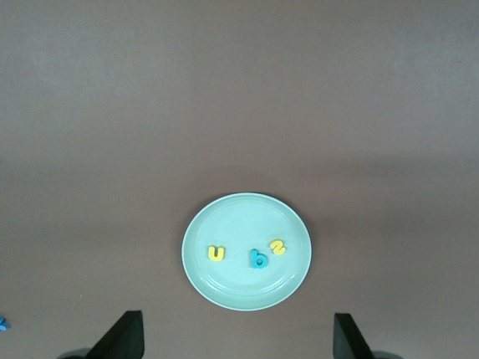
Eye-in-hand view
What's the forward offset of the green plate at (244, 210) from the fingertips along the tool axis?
33.5cm.
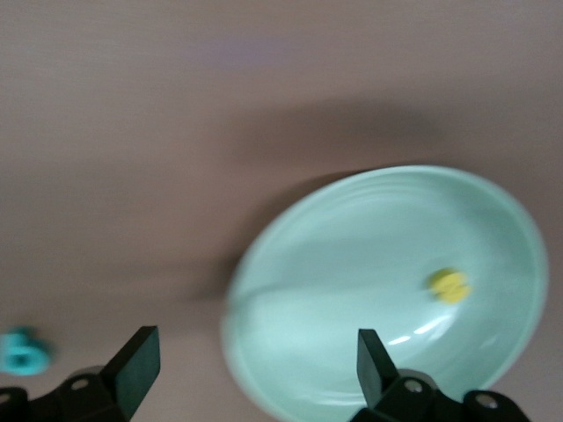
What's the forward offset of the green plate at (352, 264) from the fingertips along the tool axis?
5.6cm.
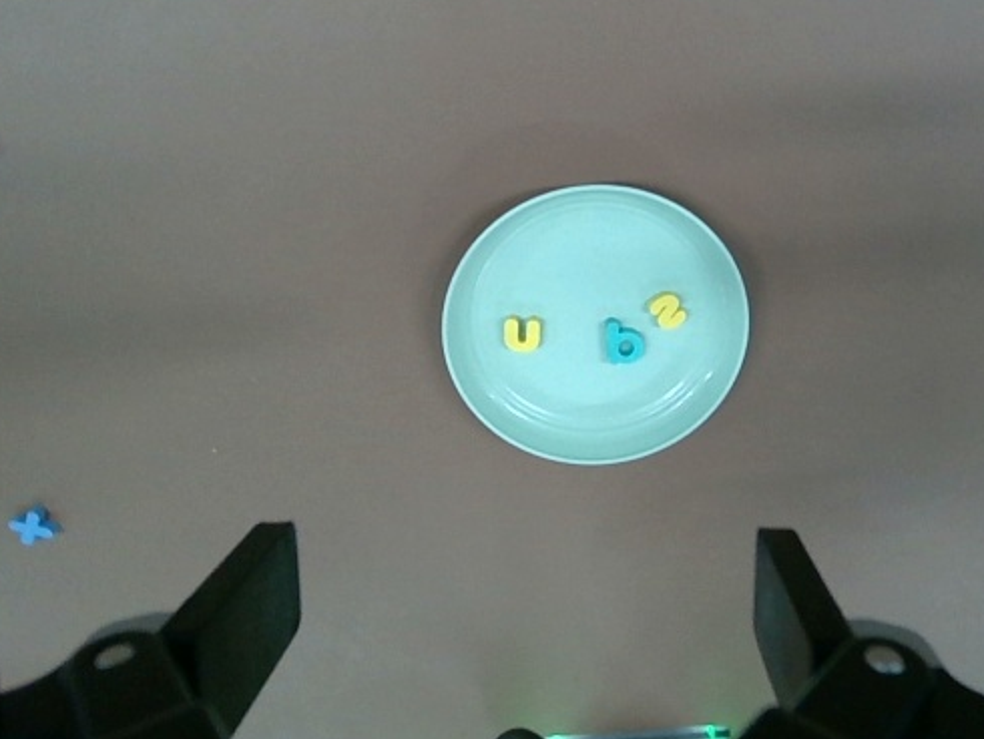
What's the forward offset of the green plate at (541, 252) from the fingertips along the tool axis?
34.4cm.
